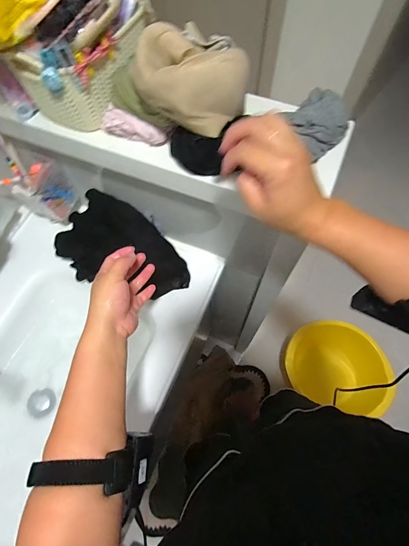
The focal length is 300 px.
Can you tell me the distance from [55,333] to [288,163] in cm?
62.7

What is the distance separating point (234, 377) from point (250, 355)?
0.14 m

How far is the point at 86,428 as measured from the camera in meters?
0.29

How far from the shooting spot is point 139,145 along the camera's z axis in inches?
17.40

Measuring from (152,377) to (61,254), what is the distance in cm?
30.3

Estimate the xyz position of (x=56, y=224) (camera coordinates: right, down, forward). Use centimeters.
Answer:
(-33.4, -10.9, 68.3)

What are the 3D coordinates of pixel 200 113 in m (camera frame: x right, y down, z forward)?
(-0.005, -0.180, 0.341)

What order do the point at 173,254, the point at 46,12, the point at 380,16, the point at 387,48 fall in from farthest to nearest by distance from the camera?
the point at 387,48
the point at 380,16
the point at 173,254
the point at 46,12

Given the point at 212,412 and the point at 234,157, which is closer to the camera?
the point at 234,157

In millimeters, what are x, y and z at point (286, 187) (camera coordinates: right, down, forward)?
(74, -77, 272)

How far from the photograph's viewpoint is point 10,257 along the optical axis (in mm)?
645

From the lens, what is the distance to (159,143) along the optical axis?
1.415ft

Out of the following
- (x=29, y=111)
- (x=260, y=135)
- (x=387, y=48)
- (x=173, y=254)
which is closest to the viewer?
(x=260, y=135)

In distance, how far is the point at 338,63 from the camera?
1.36 metres

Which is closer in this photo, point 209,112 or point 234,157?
point 234,157

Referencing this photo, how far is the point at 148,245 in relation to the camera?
58.3 cm

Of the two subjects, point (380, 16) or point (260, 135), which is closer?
point (260, 135)

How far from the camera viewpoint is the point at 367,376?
1285 mm

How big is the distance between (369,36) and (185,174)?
1350mm

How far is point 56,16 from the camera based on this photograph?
0.31 meters

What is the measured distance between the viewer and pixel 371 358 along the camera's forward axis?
1.25m

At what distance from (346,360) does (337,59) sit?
1341 millimetres

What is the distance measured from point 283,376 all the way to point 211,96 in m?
1.23
